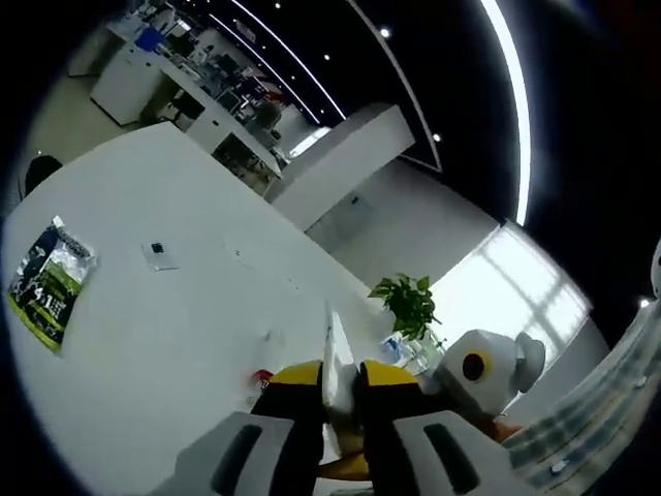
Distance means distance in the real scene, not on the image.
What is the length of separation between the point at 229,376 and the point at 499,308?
2479mm

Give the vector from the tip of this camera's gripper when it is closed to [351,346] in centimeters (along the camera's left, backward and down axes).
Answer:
(-4.1, -57.0, 23.6)

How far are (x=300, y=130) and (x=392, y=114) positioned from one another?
148.96 inches

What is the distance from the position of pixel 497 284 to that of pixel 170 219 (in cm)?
268.0

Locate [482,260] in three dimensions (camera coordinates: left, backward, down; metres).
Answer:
(-1.679, -2.177, -0.005)

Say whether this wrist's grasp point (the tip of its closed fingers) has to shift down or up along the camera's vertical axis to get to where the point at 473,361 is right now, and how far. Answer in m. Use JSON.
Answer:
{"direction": "down", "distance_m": 0.026}

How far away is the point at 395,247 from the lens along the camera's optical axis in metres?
2.919

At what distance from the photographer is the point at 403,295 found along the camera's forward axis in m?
1.053

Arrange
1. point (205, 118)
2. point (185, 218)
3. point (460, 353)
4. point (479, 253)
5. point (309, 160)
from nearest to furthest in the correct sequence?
point (460, 353) < point (185, 218) < point (205, 118) < point (479, 253) < point (309, 160)

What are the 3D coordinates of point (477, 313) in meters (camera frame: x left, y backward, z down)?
(-1.483, -1.972, 0.563)

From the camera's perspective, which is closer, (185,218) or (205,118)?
(185,218)

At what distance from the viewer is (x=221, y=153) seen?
249.6cm

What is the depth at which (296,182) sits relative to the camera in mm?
2562

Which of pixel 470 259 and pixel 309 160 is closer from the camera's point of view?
pixel 470 259

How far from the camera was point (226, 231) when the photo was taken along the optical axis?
52.9cm

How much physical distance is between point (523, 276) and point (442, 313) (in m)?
1.077

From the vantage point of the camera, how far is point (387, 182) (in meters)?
3.569

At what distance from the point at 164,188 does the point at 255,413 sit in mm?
552

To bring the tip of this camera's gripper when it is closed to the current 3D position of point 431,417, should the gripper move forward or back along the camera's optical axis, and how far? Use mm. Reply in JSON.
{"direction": "back", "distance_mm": 73}

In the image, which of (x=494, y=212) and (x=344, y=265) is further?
(x=344, y=265)

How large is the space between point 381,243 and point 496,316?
72.23 inches

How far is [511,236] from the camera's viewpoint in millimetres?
2059

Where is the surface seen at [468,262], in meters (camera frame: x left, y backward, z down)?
(-1.522, -2.276, 0.019)

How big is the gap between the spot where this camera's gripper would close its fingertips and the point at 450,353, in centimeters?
10.8

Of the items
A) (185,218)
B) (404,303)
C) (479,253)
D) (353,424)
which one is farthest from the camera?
(479,253)

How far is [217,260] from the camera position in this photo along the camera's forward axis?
41.9cm

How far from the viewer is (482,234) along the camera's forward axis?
7.499 ft
